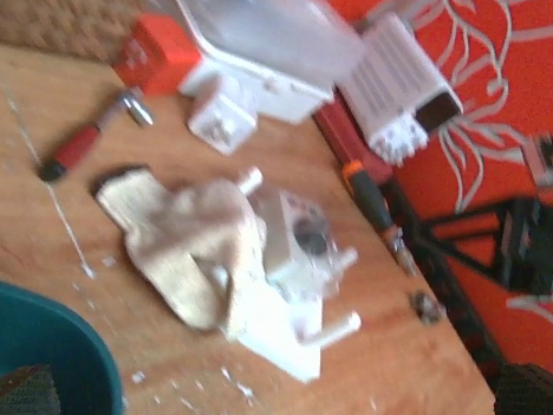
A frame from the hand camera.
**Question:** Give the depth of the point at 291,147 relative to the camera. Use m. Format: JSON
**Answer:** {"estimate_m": 0.654}

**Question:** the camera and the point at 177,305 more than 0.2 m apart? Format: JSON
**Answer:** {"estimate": true}

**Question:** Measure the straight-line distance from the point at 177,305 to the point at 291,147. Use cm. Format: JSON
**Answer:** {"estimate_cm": 37.4}

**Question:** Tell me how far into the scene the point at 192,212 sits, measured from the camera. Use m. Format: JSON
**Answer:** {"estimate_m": 0.365}

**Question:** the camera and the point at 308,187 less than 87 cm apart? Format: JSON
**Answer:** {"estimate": true}

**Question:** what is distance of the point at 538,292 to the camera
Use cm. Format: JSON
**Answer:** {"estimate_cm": 31.4}

